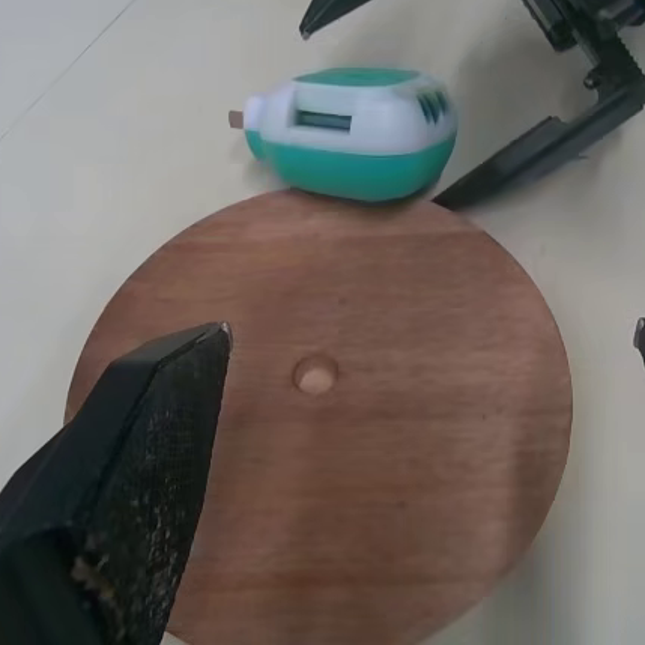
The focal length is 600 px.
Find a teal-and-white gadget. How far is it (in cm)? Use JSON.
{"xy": [349, 133], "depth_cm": 18.5}
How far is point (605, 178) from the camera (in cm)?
22.0
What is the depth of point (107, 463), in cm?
6.1
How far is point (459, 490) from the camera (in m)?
0.15
